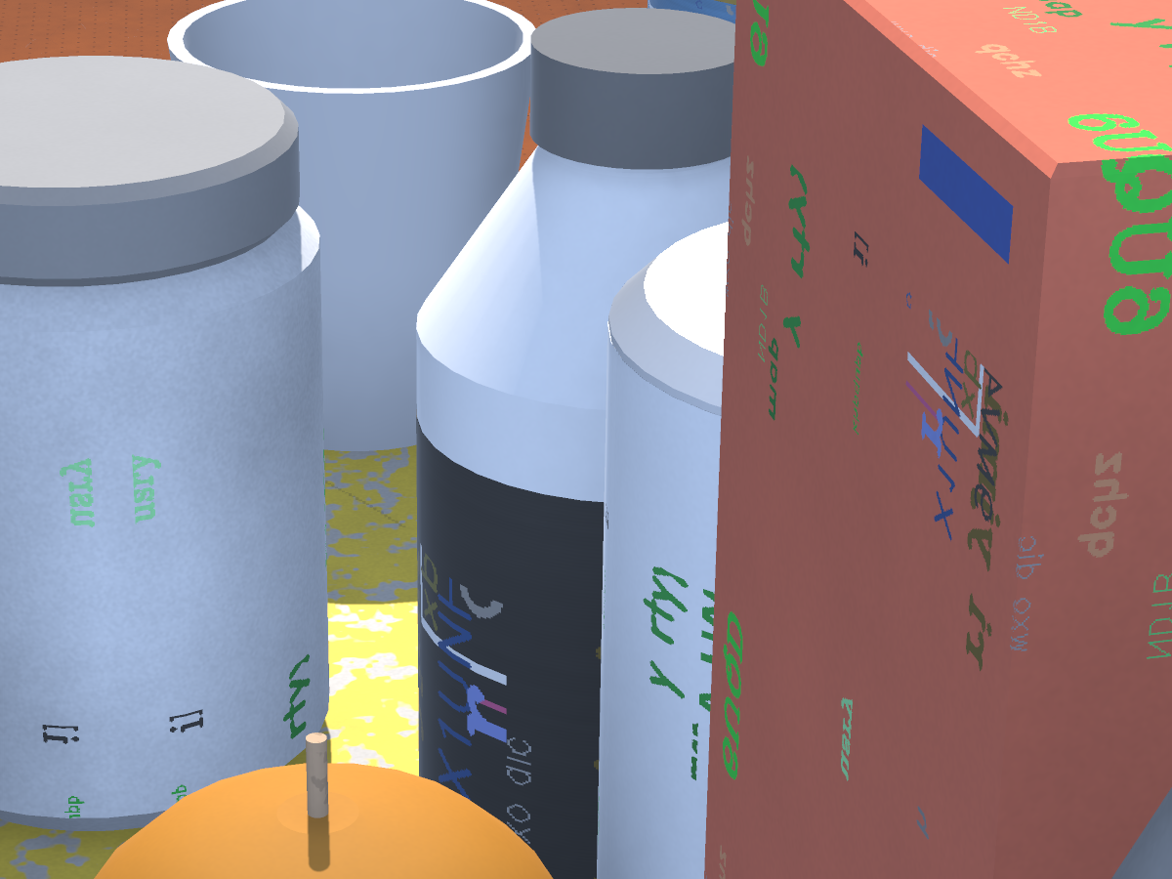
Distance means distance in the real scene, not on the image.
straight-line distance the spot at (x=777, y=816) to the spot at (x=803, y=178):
6.3 cm.
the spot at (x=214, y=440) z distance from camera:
45.6 cm.
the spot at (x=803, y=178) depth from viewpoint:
26.6 cm.
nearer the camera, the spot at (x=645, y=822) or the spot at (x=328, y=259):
The spot at (x=645, y=822).
